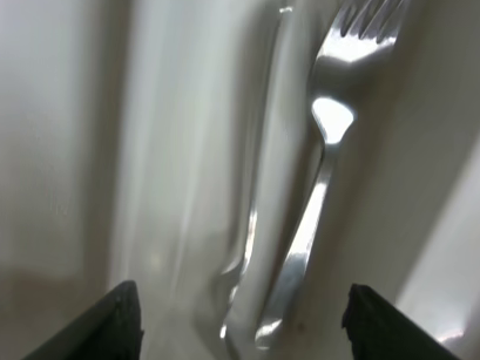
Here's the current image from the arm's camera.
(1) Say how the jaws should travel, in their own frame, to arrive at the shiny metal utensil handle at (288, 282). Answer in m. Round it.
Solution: 0.02 right / 0.06 down / 0.08 forward
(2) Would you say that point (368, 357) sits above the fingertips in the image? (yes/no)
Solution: no
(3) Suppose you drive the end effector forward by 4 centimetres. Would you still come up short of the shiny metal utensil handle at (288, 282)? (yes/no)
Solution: yes
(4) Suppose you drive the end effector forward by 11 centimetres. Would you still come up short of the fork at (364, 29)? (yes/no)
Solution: no
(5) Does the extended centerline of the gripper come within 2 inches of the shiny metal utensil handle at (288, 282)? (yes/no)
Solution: no
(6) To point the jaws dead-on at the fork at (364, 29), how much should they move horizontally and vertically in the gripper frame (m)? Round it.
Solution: 0.05 right / 0.06 up
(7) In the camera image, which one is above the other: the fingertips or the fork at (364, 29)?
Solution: the fork at (364, 29)
